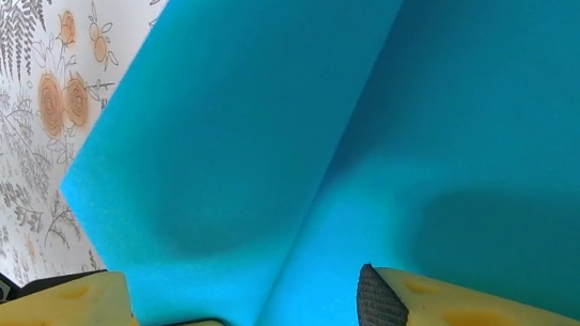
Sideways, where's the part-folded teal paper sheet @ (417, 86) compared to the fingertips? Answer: The TCP must translate sideways to align with the part-folded teal paper sheet, by 0.037 meters to the right.
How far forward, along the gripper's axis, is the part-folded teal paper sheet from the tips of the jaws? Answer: Looking down the gripper's axis, the fingertips are behind the part-folded teal paper sheet by 0.015 meters.
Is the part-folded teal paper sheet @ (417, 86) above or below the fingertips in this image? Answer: The part-folded teal paper sheet @ (417, 86) appears above the fingertips in the image.
